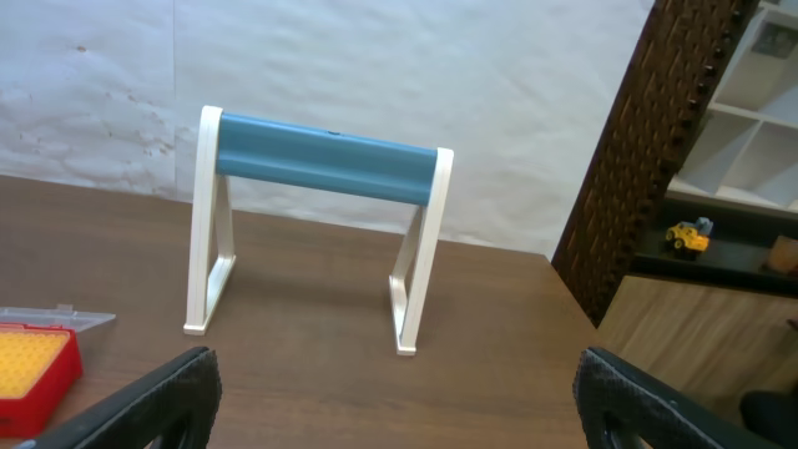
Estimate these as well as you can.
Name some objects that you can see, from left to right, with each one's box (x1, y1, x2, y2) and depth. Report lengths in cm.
- red and yellow box: [0, 323, 82, 438], 39.0 cm
- clear plastic lid: [0, 304, 116, 332], 50.4 cm
- blue and white rack: [183, 106, 454, 355], 47.4 cm
- brown woven divider: [552, 0, 757, 326], 86.1 cm
- yellow toy truck: [666, 217, 713, 256], 118.9 cm
- white cube shelf: [670, 0, 798, 216], 160.6 cm

